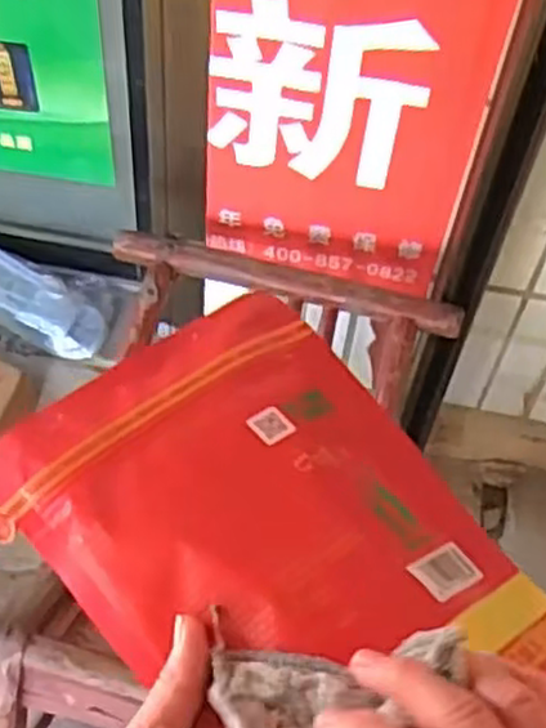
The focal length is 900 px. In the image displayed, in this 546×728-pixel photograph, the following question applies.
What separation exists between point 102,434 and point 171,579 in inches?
3.11

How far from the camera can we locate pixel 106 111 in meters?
1.349

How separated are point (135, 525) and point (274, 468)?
6.5 centimetres

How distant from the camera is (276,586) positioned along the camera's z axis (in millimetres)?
358

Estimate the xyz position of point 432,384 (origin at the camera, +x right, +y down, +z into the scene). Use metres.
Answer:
(0.200, 0.028, 1.142)

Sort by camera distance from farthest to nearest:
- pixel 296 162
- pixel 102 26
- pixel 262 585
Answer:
pixel 102 26
pixel 296 162
pixel 262 585

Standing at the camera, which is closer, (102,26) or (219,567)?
(219,567)

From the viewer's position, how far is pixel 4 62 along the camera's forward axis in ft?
4.361

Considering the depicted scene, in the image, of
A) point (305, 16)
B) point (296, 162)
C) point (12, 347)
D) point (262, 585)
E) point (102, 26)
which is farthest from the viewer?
point (12, 347)

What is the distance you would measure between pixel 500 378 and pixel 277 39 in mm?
567

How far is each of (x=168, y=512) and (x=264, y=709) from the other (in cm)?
9.6

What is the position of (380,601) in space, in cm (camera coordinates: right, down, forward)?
(4.3, 9.5, 35.4)

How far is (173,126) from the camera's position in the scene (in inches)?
47.42

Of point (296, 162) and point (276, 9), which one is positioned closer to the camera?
point (276, 9)

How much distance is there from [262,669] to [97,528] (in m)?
0.096

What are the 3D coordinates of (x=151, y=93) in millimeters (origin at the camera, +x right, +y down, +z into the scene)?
(-157, -344, 1190)

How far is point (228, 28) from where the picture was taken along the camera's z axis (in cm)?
98.0

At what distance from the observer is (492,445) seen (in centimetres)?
145.1

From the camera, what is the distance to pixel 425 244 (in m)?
1.138

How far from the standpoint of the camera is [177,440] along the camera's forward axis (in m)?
0.399

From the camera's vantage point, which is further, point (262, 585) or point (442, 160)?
point (442, 160)

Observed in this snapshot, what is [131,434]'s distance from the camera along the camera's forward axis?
403mm

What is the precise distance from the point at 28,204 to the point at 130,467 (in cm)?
133.0
